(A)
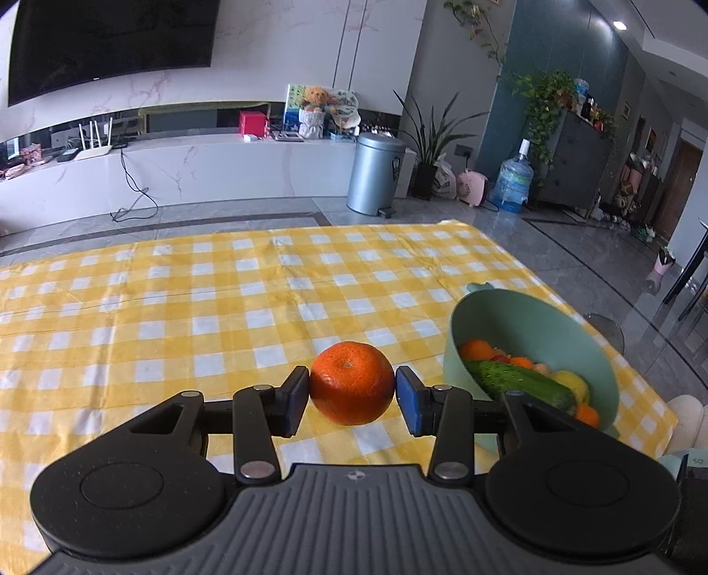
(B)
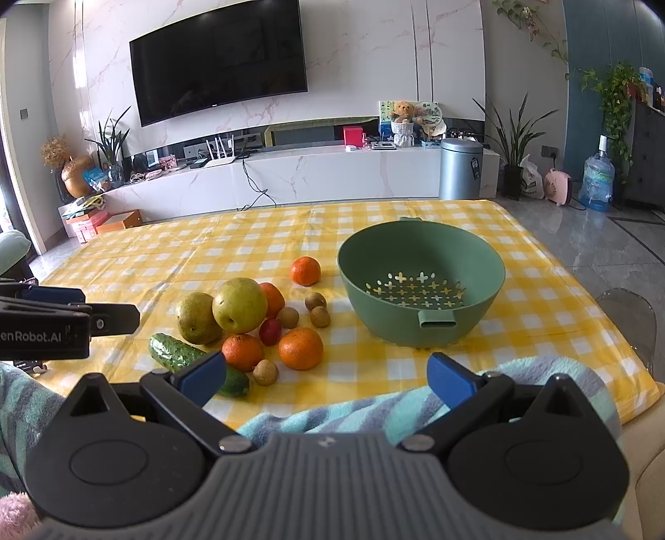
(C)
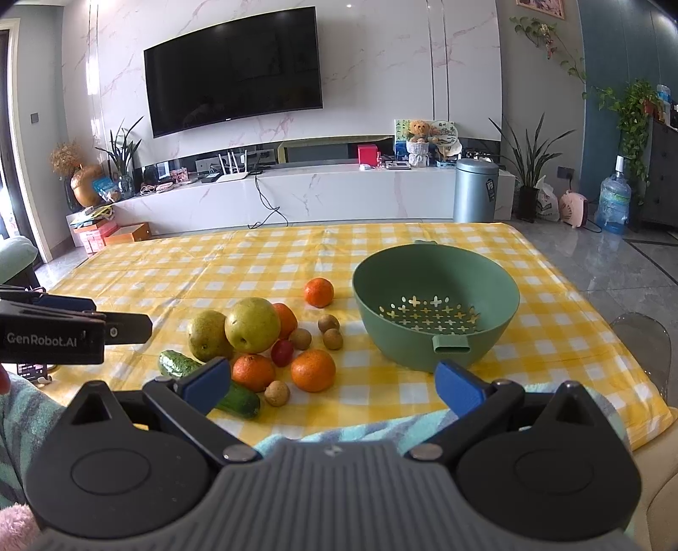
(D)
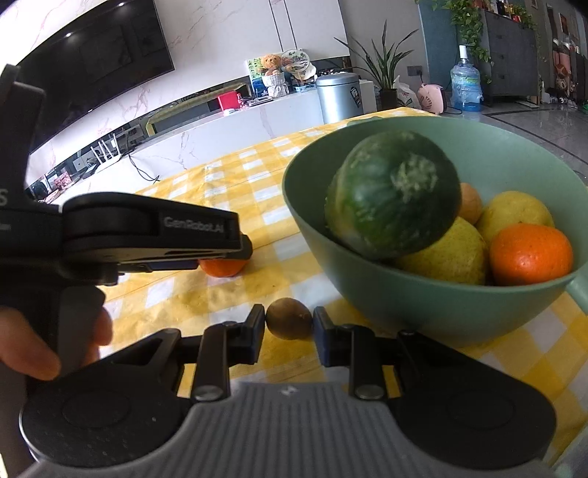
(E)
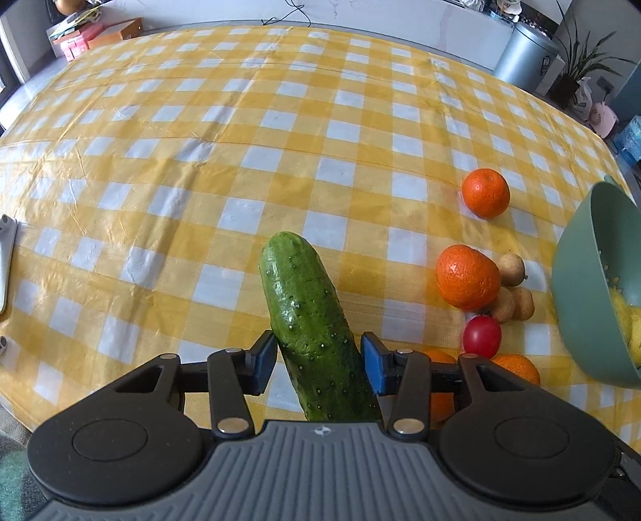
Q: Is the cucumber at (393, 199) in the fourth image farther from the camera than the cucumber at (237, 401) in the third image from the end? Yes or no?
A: no
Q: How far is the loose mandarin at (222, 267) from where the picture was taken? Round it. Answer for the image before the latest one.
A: 0.2 meters
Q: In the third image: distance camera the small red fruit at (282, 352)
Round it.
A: 0.4 meters
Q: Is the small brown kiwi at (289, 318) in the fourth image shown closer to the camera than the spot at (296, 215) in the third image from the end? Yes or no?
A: yes
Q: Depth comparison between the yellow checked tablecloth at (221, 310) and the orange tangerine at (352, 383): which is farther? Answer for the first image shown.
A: the yellow checked tablecloth
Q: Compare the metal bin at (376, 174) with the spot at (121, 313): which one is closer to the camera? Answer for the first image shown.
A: the spot at (121, 313)
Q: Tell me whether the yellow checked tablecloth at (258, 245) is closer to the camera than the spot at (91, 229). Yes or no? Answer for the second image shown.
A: yes
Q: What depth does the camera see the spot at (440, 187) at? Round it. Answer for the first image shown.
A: 2.1 meters
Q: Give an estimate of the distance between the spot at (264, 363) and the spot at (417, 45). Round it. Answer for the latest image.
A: 1.7 meters
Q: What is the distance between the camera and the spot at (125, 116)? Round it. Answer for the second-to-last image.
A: 1.4 meters
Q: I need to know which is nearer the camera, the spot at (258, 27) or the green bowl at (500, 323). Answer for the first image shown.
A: the green bowl at (500, 323)
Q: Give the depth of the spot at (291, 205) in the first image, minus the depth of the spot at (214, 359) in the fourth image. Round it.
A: 1.6 meters
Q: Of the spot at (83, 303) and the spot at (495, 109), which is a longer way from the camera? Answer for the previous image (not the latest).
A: the spot at (495, 109)
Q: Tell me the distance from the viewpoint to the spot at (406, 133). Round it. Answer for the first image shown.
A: 2.0 meters
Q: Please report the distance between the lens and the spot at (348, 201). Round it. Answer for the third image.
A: 1.9 meters
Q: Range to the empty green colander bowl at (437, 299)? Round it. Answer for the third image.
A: 0.4 meters
